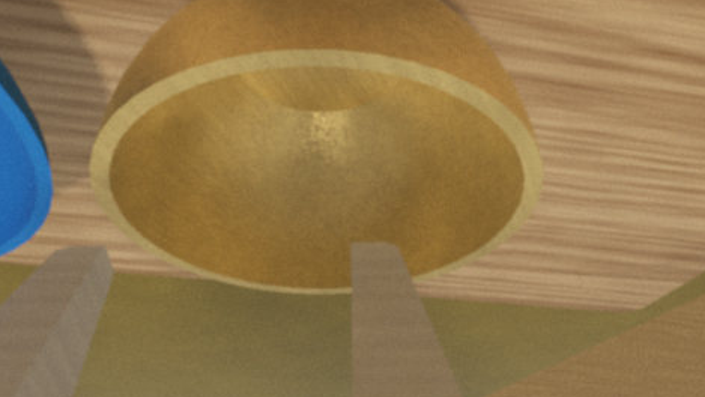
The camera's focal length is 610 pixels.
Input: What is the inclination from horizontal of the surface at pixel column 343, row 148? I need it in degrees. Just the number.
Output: 53
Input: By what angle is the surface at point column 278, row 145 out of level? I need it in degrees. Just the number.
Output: 53
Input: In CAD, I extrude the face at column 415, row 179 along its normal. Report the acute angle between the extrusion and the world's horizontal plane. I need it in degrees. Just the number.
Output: 24
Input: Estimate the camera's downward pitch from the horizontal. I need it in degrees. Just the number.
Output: 32
